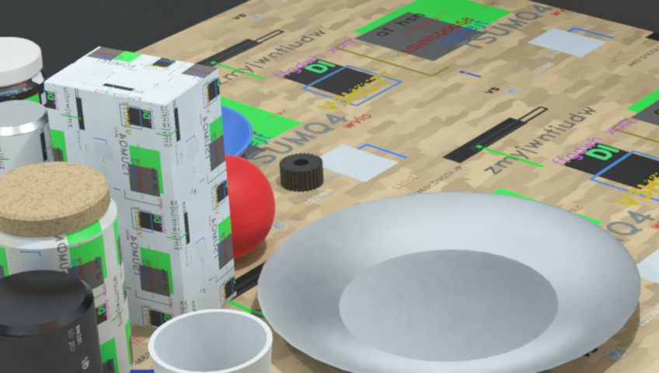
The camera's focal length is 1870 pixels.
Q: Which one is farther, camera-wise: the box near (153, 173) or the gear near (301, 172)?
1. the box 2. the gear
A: 2
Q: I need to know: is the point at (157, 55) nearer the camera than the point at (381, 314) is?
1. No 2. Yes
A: 1
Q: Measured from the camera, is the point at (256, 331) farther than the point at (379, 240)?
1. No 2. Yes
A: 1
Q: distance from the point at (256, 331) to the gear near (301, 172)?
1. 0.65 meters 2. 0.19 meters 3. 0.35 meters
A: 3
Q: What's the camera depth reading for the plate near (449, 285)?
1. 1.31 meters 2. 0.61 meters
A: 1
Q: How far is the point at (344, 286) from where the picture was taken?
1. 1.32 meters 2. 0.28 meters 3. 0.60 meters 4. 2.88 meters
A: 1
